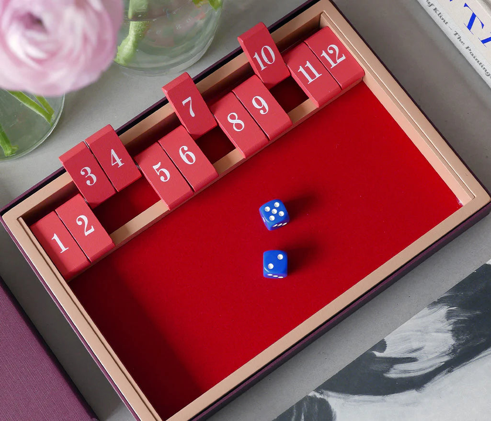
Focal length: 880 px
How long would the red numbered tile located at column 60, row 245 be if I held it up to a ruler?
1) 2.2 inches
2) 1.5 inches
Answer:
2
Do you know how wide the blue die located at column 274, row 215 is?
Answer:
0.6 inches
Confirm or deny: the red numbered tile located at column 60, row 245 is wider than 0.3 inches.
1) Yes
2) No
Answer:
1
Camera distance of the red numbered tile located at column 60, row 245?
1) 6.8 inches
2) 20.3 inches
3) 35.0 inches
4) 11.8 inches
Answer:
2
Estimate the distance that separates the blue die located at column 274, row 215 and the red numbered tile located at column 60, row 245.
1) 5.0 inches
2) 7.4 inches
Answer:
1
